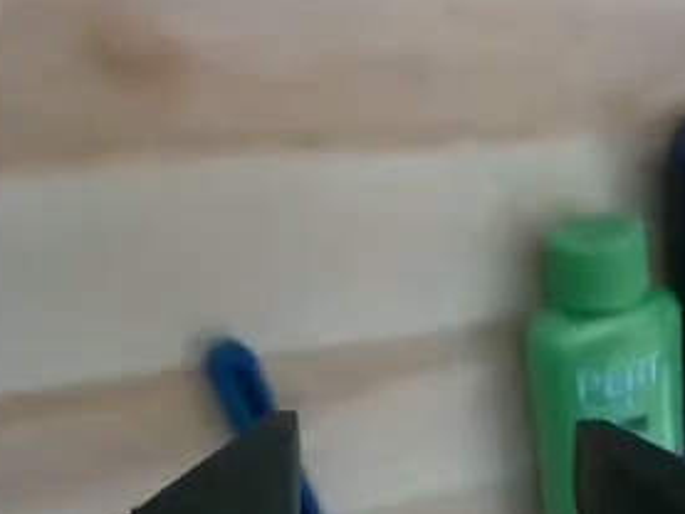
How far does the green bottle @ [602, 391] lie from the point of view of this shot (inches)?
around 7.5 in
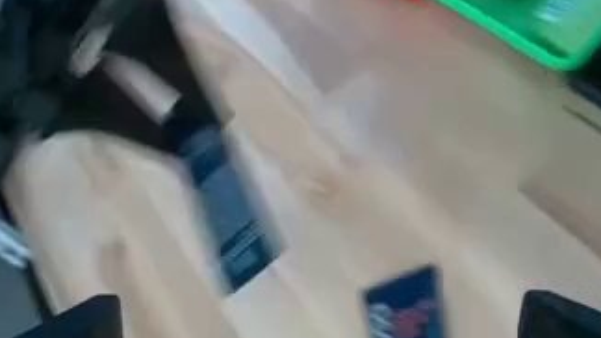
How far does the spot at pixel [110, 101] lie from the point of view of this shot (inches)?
around 12.3 in
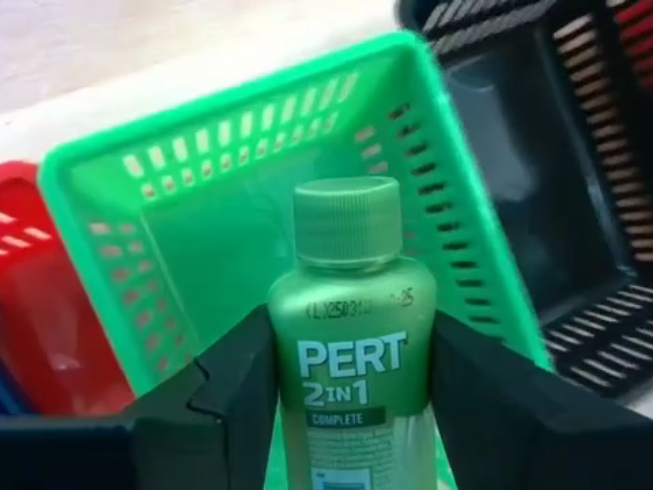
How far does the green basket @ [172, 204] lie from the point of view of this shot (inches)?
around 6.3 in
